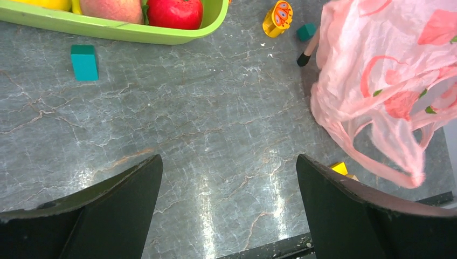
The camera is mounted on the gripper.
Question: Tell me how much farther the gripper must advance to line up with the bag at (386, 56). Roughly is fine. Write numbers in words.
Answer: twenty-three centimetres

